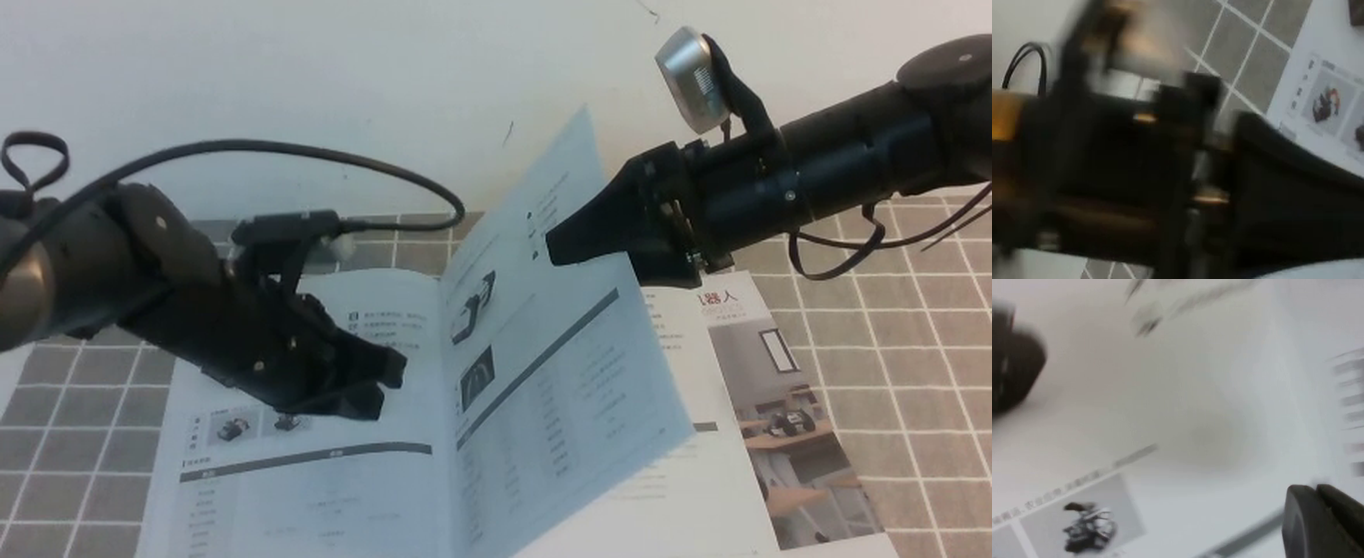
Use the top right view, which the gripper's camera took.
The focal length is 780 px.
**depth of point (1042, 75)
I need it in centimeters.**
76.0 cm or so.

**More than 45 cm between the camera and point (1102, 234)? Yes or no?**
No

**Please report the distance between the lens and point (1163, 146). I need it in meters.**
Its depth is about 0.250 m.

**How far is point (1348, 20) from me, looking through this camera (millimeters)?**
I'd say 399 mm.

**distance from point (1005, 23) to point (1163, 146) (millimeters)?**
Roughly 677 mm.

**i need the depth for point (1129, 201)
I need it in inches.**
About 9.7 in from the camera.

